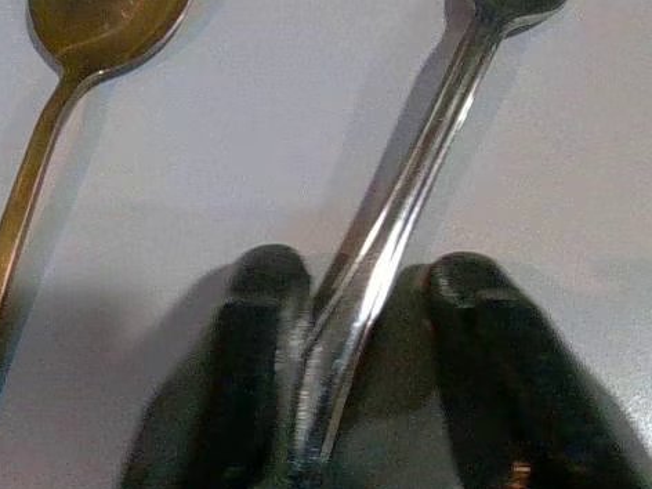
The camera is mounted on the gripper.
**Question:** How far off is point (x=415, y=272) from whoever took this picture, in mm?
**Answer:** 110mm.

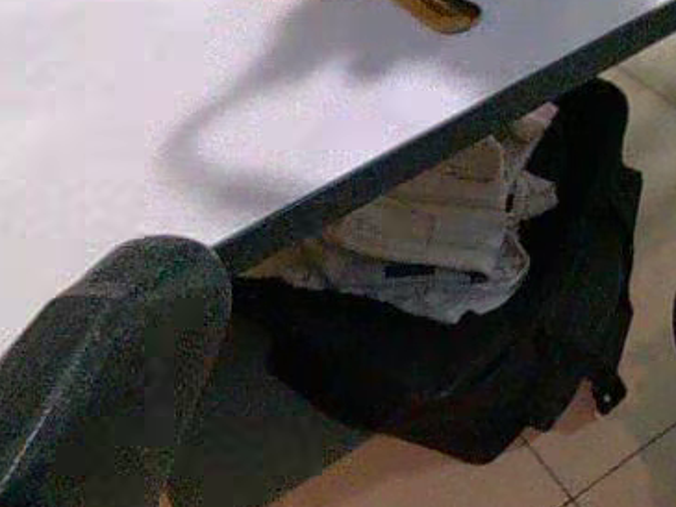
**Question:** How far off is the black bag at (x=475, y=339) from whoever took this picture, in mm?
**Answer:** 806mm.

